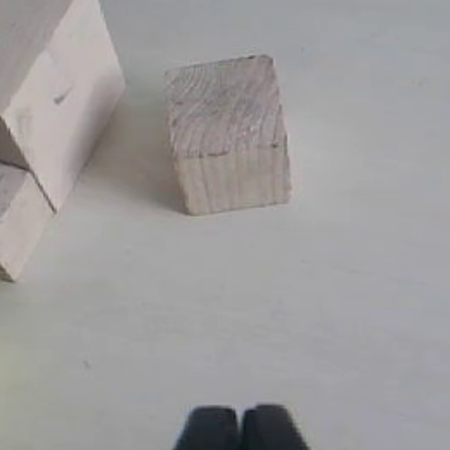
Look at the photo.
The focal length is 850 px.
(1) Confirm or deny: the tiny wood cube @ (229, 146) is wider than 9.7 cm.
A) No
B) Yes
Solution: A) No
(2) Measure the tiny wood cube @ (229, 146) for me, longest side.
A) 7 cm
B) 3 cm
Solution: A) 7 cm
